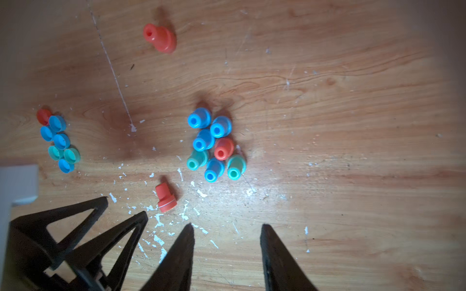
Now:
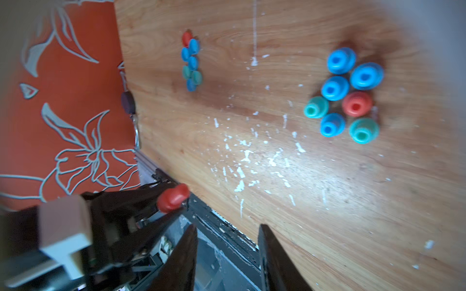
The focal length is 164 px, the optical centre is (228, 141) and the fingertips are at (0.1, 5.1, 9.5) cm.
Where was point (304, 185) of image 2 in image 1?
[217, 225]
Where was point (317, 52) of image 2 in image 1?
[184, 112]
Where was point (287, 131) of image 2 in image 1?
[186, 182]
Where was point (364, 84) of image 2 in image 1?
[218, 135]
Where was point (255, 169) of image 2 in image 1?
[171, 229]
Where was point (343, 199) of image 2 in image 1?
[249, 224]
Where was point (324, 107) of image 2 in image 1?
[204, 156]
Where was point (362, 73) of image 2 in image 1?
[214, 127]
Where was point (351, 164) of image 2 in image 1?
[242, 192]
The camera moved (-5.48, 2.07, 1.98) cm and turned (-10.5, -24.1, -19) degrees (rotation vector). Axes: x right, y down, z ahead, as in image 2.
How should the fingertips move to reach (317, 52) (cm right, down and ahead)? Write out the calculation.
Same point in image 1: (184, 112)
Lens distortion: small
Corrected for the turn = (184, 112) rotated by (10.5, 24.1, 19) degrees = (270, 78)
Parallax in x = 270 - 317 = -47 px
Pixels from centre = 270 - 228 = 42 px
Depth = (focal length · move right - pixels from centre · move ahead) / parallax = (164 · (-5.48) - 42 · 1.98) / (-47) = (-898.72 - 83.16) / (-47) = -981.88 / (-47) = 20.9 cm
Right of the camera ≈ 11.4 cm
Down from the camera ≈ -10.7 cm
Offset = (right, down, depth) - fingertips = (11.4, -10.7, 20.9) - (0.1, 5.1, 9.5) = (11.3, -15.8, 11.4) cm
Between the fingers? no
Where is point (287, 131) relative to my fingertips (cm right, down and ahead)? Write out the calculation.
Same point in image 1: (186, 182)
Lens distortion: small
Corrected for the turn = (186, 182) rotated by (10.5, 24.1, 19) degrees = (250, 147)
Parallax in x = 250 - 287 = -37 px
Pixels from centre = 250 - 228 = 22 px
Depth = (focal length · move right - pixels from centre · move ahead) / parallax = (164 · (-5.48) - 22 · 1.98) / (-37) = (-898.72 - 43.56) / (-37) = -942.28 / (-37) = 25.5 cm
Right of the camera = (x - centre x) · depth / focal length = (287 - 228) · 25.5 / 164 = 9.2 cm
Down from the camera = (y - centre y) · depth / focal length = (131 - 141) · 25.5 / 164 = -1.6 cm
Offset = (right, down, depth) - fingertips = (9.2, -1.6, 25.5) - (0.1, 5.1, 9.5) = (9.1, -6.7, 16.0) cm
Between the fingers? no
